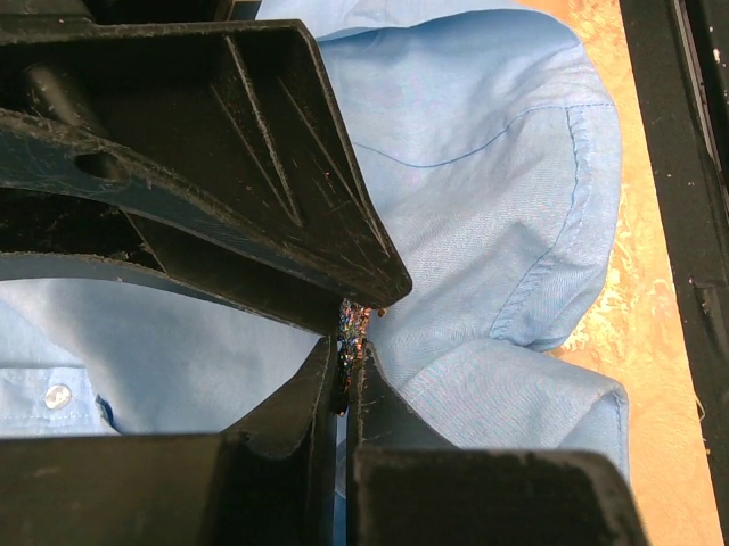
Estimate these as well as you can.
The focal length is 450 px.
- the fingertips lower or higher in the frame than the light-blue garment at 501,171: lower
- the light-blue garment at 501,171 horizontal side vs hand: right
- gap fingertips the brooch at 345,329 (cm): 0.8
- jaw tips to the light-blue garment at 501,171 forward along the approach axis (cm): 10.0
